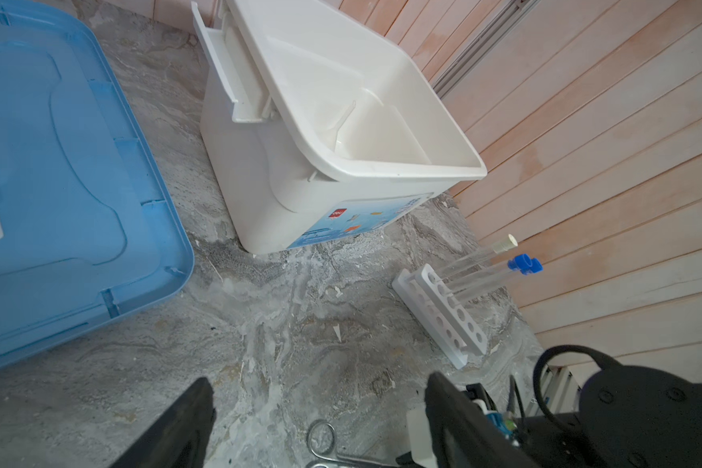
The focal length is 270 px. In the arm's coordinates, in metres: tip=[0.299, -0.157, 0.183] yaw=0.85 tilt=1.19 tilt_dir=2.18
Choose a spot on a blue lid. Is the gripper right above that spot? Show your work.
Blue lid: at (48, 155)
Going straight down, the gripper lands at: (204, 428)
Gap right in the image ≈ -0.179 m
Gap up in the image ≈ 0.180 m
Image right, in the arm's axes = (cos(yaw), sin(yaw)) = (cos(0.85), sin(0.85)) = (0.660, 0.751)
Image up, in the arm's axes = (-sin(yaw), cos(yaw)) = (-0.751, 0.660)
Move = gap right × image right + gap up × image up = -0.179 × (0.660, 0.751) + 0.180 × (-0.751, 0.660) = (-0.253, -0.016) m
Target = tip + move = (0.299, -0.157) + (-0.253, -0.016) = (0.046, -0.173) m
Length of the move = √((-0.253)² + (-0.016)²) = 0.254 m
Lined up (within 0.02 m)? 0.254 ≥ 0.02, so no
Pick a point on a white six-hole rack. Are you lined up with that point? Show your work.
White six-hole rack: at (457, 317)
Going straight down, the gripper lands at: (204, 428)
Gap right in the image ≈ 0.312 m
Gap up in the image ≈ 0.130 m
Image right, in the arm's axes = (cos(yaw), sin(yaw)) = (cos(0.85), sin(0.85)) = (0.660, 0.751)
Image up, in the arm's axes = (-sin(yaw), cos(yaw)) = (-0.751, 0.660)
Move = gap right × image right + gap up × image up = 0.312 × (0.660, 0.751) + 0.130 × (-0.751, 0.660) = (0.108, 0.320) m
Target = tip + move = (0.299, -0.157) + (0.108, 0.320) = (0.407, 0.163) m
Length of the move = √(0.108² + 0.320²) = 0.338 m
Lined up (within 0.02 m)? 0.338 ≥ 0.02, so no
